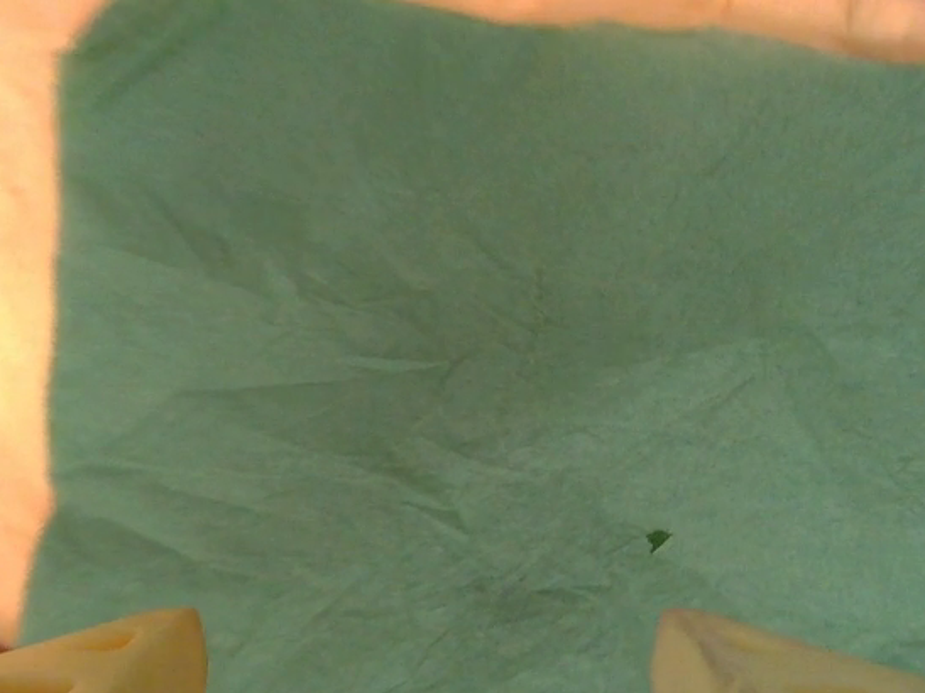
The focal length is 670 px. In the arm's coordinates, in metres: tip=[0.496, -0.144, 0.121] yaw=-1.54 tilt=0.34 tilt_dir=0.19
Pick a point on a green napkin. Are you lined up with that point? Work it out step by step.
Green napkin: pixel (440, 338)
Where the gripper would land: (441, 530)
Offset right in the image ≈ -0.001 m
Offset up in the image ≈ 0.041 m
Image right, in the arm's axes = (cos(yaw), sin(yaw)) = (cos(-1.54), sin(-1.54)) = (0.031, -1.000)
Image up, in the arm's axes = (-sin(yaw), cos(yaw)) = (1.000, 0.031)
Move = offset right × image right + offset up × image up = -0.001 × (0.031, -1.000) + 0.041 × (1.000, 0.031) = (0.041, 0.002) m
Target = tip + move = (0.496, -0.144) + (0.041, 0.002) = (0.537, -0.142) m
Distance to move = √(0.041² + 0.002²) = 0.041 m
Lined up (within 0.02 m)? 0.041 ≥ 0.02, so no
